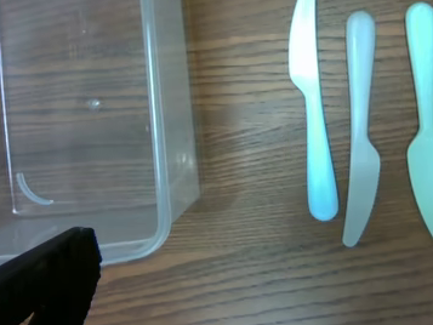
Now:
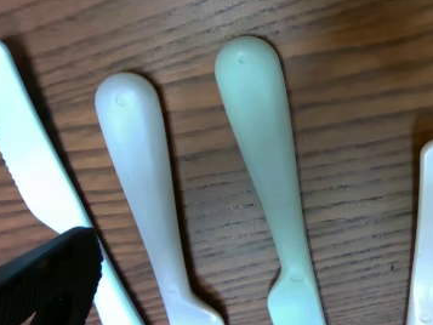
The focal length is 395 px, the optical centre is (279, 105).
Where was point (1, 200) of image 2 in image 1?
[272, 73]
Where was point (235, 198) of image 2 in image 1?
[399, 85]
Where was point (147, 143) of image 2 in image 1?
[366, 44]
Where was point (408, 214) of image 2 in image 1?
out of view
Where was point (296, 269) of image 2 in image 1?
[426, 131]
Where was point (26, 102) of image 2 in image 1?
[312, 18]
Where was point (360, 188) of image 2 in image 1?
out of view
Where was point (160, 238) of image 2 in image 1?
[359, 97]
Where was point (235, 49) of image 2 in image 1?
[418, 5]
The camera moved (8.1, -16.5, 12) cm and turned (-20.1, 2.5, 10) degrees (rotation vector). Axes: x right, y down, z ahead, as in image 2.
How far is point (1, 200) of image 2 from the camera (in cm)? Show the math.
In image 1: (272, 73)
Lens distortion: small
Corrected for the turn = (272, 73) rotated by (20.1, -2.5, -10) degrees = (234, -73)
Parallax in y = -73 - 200 = -273 px
Pixels from centre = -73 - 105 = -178 px
Depth = (focal length · move down - pixels from centre · move ahead) / parallax = (395 · (-16.5) - (-178) · 12) / (-273) = (-6517.5 - (-2136)) / (-273) = -4381.5 / (-273) = 16.0 cm
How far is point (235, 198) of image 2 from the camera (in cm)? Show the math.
In image 1: (399, 85)
Lens distortion: small
Corrected for the turn = (399, 85) rotated by (20.1, -2.5, -10) degrees = (372, -82)
Parallax in y = -82 - 198 = -280 px
Pixels from centre = -82 - 105 = -187 px
Depth = (focal length · move down - pixels from centre · move ahead) / parallax = (395 · (-16.5) - (-187) · 12) / (-280) = (-6517.5 - (-2244)) / (-280) = -4273.5 / (-280) = 15.3 cm
